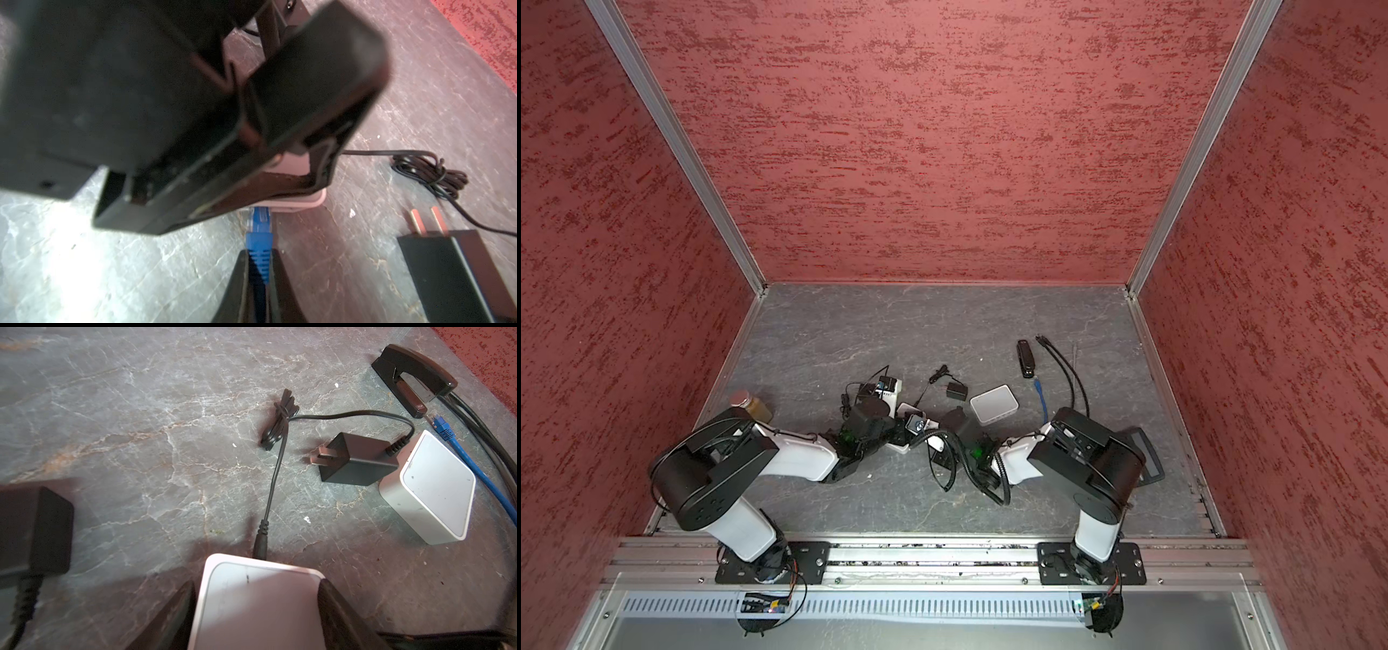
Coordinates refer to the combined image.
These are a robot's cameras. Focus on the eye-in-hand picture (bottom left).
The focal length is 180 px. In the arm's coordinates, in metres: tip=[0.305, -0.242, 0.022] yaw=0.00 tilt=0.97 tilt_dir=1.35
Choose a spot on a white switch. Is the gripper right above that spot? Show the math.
White switch: at (252, 578)
Where the gripper would land: (255, 592)
Offset right in the image ~ -0.003 m
Offset up in the image ~ 0.006 m
Image right, in the arm's axes = (cos(yaw), sin(yaw)) = (cos(0.00), sin(0.00)) = (1.000, 0.000)
Image up, in the arm's axes = (-sin(yaw), cos(yaw)) = (0.000, 1.000)
Move = offset right * image right + offset up * image up = -0.003 * (1.000, 0.000) + 0.006 * (0.000, 1.000) = (-0.003, 0.006) m
New position = tip + move = (0.305, -0.242) + (-0.003, 0.006) = (0.302, -0.236) m
Distance to move = sqrt((-0.003)**2 + 0.006**2) = 0.007 m
Lined up (within 0.02 m)? 0.007 < 0.02, so yes
